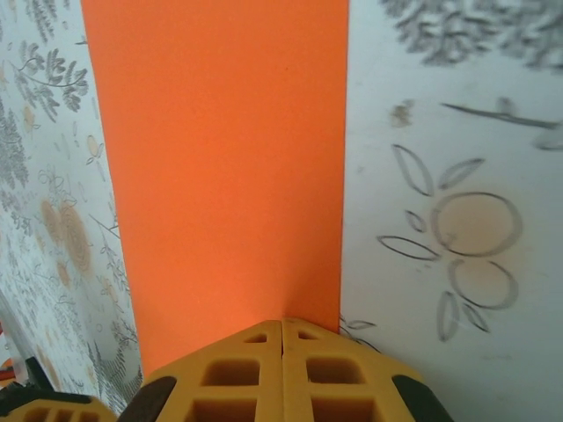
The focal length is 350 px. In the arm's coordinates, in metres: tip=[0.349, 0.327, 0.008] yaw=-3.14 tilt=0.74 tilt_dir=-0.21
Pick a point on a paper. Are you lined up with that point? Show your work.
Paper: at (220, 158)
Spot straight below the gripper: (287, 334)
Offset right in the picture ≈ -0.023 m
Offset up in the picture ≈ 0.046 m
Picture right, in the arm's axes = (cos(yaw), sin(yaw)) = (cos(-3.14), sin(-3.14)) = (-1.000, -0.002)
Picture up, in the arm's axes = (-sin(yaw), cos(yaw)) = (0.002, -1.000)
Move = offset right × picture right + offset up × picture up = -0.023 × (-1.000, -0.002) + 0.046 × (0.002, -1.000) = (0.023, -0.046) m
New position = tip + move = (0.349, 0.327) + (0.023, -0.046) = (0.372, 0.281) m
Length of the move = √(0.023² + (-0.046)²) = 0.051 m
Lined up (within 0.02 m)? 0.051 ≥ 0.02, so no
